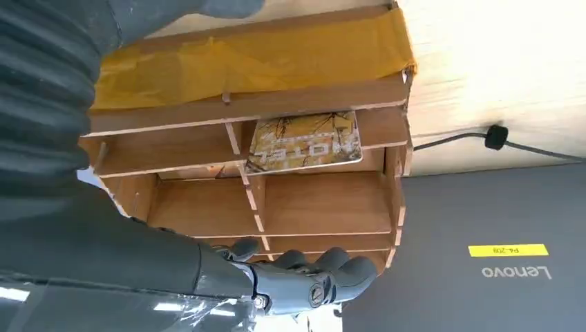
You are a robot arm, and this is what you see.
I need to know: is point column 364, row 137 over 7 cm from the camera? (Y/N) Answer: Y
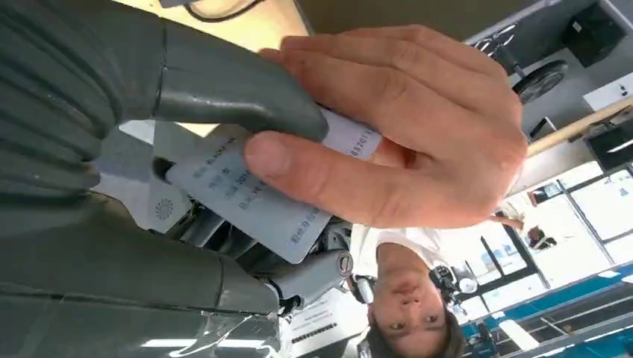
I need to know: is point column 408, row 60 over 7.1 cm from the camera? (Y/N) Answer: Y
